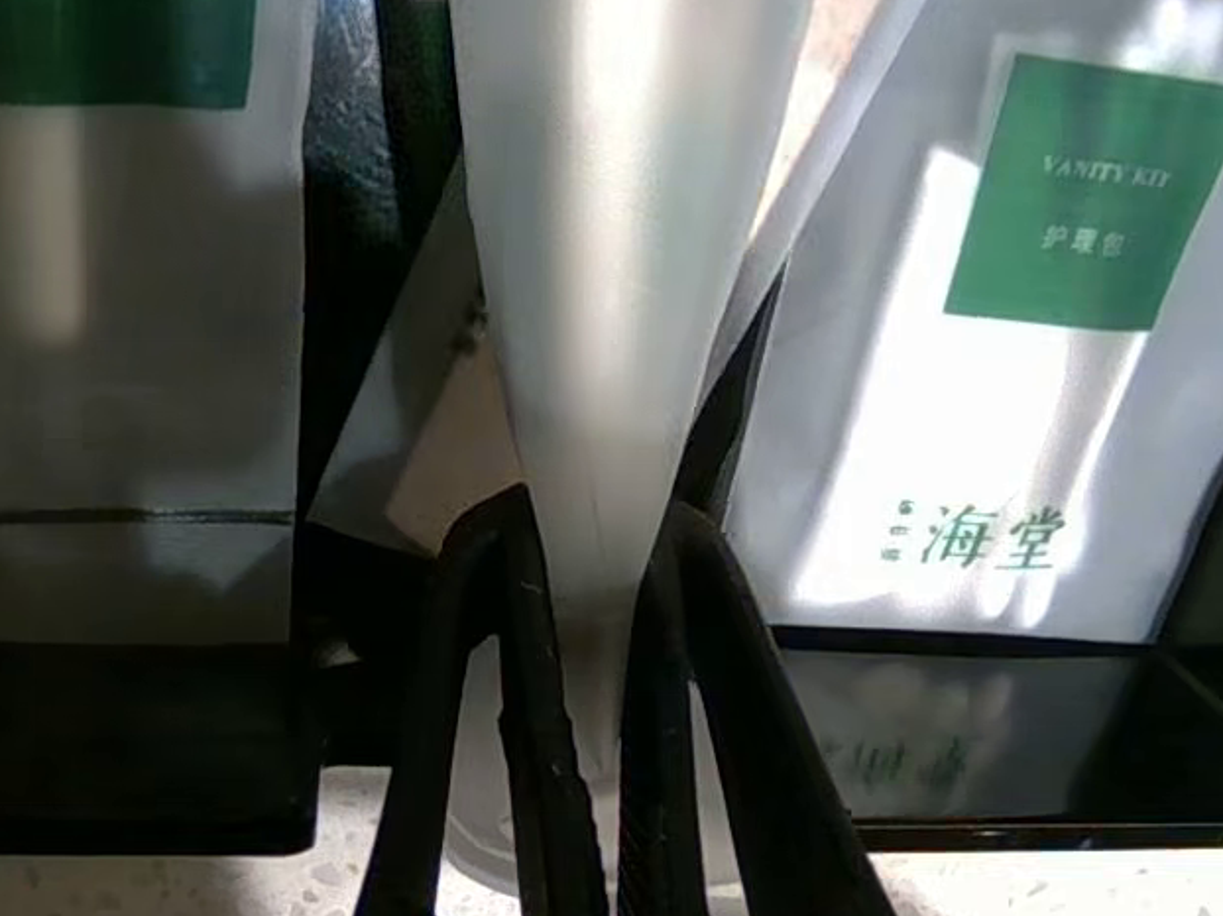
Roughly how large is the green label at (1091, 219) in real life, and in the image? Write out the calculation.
Actual span ≈ 2.8 cm
Edge pixels: (1063, 326), (1132, 72)
Apparent span = √((1132 − 1063)² + (326 − 72)²) = 263 px
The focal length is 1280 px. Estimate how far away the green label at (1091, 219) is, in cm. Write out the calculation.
Depth = focal length × actual span ÷ apparent span = 1280 × 2.8 ÷ 263 = 13.6 cm
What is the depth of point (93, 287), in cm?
13.0
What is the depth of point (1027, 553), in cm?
16.4
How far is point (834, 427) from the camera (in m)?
0.152
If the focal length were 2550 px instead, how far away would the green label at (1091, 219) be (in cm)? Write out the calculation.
Depth = focal length × actual span ÷ apparent span = 2550 × 2.8 ÷ 263 = 27.1 cm
